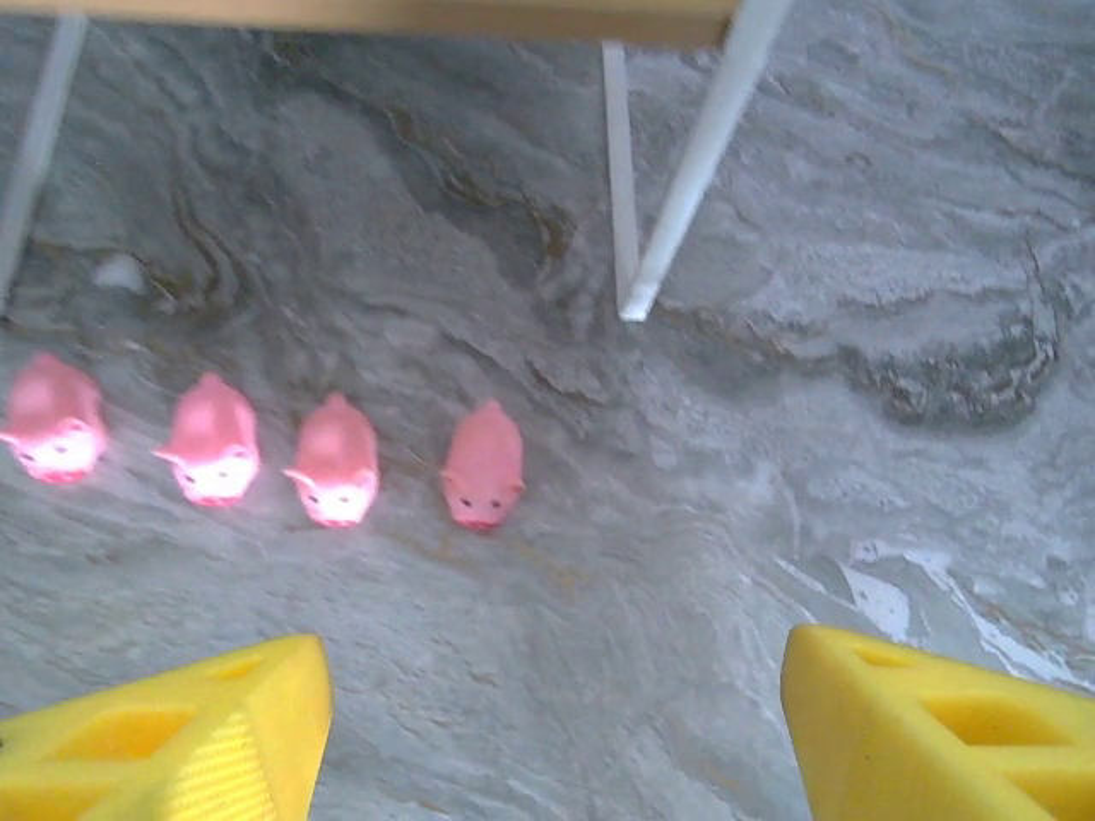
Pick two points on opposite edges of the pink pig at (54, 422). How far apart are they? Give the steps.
True size ≈ 4.2 cm
Edges: (27, 472), (83, 372)
Size in the image = √((83 - 27)² + (472 - 372)²) = 115 px
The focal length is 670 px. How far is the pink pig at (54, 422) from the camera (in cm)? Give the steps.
Depth = focal length · true size / size in the image = 670 · 4.2 / 115 = 24.5 cm
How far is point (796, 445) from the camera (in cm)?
30.3
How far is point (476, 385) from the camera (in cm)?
29.8
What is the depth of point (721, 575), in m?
0.279
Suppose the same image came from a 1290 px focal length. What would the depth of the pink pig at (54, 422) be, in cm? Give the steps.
Depth = focal length · true size / size in the image = 1290 · 4.2 / 115 = 47.1 cm
